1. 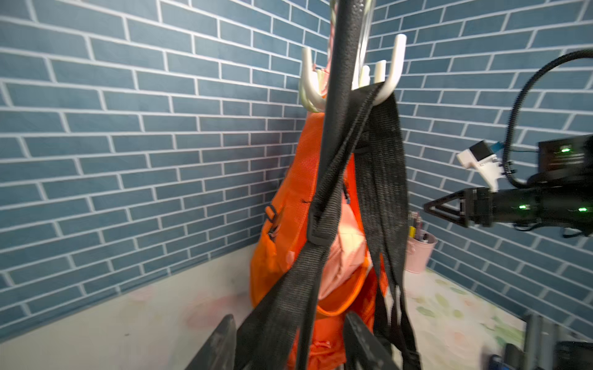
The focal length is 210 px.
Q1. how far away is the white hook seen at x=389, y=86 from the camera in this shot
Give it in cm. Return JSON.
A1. {"value_cm": 14.0}

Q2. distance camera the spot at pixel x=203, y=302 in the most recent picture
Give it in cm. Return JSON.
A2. {"value_cm": 52.7}

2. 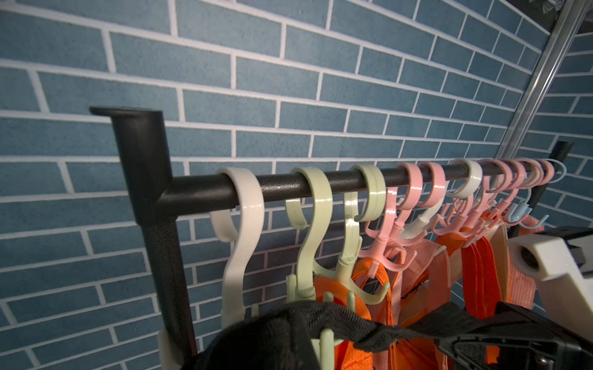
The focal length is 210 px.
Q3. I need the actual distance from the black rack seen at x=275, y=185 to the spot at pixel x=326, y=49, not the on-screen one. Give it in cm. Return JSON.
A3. {"value_cm": 26.0}

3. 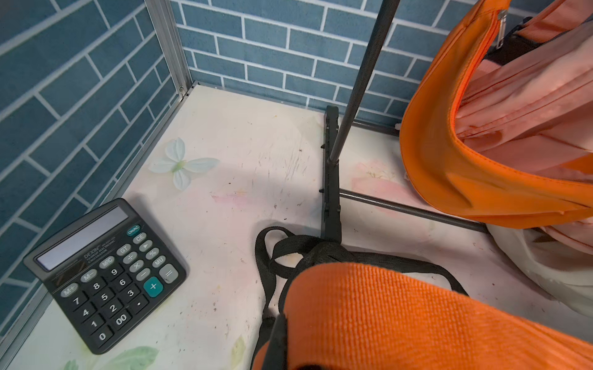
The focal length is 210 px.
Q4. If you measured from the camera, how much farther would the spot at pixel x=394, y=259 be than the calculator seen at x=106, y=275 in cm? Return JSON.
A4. {"value_cm": 7.0}

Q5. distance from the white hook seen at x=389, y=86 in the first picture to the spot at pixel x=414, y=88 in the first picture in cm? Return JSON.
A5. {"value_cm": 76.3}

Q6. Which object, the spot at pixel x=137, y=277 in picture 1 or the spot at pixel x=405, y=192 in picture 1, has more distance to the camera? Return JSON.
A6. {"value": "spot at pixel x=137, y=277 in picture 1"}

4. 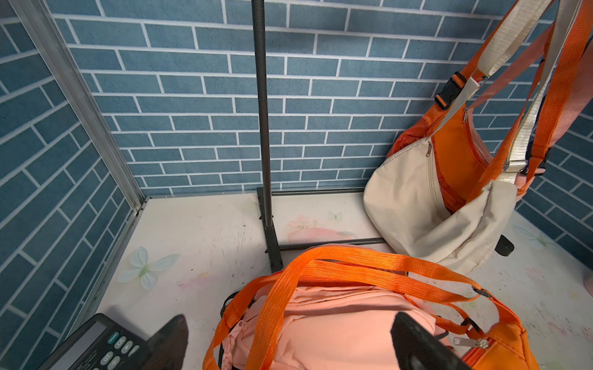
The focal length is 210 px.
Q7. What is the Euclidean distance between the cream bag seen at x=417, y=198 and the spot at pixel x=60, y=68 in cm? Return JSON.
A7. {"value_cm": 82.7}

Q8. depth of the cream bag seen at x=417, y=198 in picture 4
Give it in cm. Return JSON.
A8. {"value_cm": 56.0}

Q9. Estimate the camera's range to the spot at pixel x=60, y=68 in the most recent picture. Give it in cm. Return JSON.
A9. {"value_cm": 39.4}

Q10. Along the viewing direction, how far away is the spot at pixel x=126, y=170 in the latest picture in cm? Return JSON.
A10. {"value_cm": 53.5}

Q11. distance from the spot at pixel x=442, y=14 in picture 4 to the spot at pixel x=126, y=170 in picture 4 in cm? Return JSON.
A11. {"value_cm": 81.3}

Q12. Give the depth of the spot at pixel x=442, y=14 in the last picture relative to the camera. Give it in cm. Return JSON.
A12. {"value_cm": 44.9}

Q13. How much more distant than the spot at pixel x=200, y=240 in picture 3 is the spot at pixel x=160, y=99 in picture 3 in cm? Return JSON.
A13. {"value_cm": 15.6}

